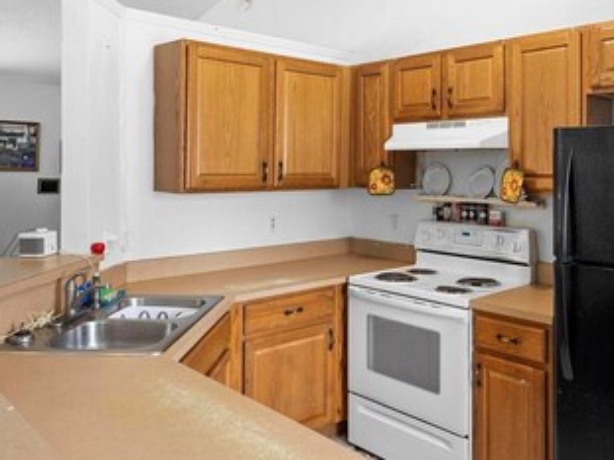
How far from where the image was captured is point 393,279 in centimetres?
302

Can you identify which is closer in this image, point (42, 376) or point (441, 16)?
point (42, 376)

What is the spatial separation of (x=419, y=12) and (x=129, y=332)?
7.93ft

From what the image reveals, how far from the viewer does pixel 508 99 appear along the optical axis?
2766 mm

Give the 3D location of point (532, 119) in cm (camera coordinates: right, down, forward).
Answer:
(105, -52, 268)

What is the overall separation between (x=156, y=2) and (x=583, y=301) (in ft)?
12.0

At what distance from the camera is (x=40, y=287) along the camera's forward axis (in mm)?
2189

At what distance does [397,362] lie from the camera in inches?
112

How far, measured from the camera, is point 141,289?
2961 millimetres

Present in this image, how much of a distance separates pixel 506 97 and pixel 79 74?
6.44 ft

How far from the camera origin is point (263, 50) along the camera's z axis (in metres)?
3.43

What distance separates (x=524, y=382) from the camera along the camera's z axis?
7.77ft

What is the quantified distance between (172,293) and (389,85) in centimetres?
164

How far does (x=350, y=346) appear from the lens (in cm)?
309

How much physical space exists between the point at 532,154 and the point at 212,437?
2042 millimetres

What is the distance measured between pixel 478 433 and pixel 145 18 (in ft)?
8.34

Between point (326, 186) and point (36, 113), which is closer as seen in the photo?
point (326, 186)

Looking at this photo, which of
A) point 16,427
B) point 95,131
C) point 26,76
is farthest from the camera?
point 26,76

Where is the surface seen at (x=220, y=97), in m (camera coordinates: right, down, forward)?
(-0.43, -0.68, 3.04)

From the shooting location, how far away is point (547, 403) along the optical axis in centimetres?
232

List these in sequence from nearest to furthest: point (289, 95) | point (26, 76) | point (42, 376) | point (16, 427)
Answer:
point (16, 427), point (42, 376), point (289, 95), point (26, 76)

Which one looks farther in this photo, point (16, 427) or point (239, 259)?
point (239, 259)

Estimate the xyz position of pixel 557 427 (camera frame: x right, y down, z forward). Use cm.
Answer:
(91, 70, 215)
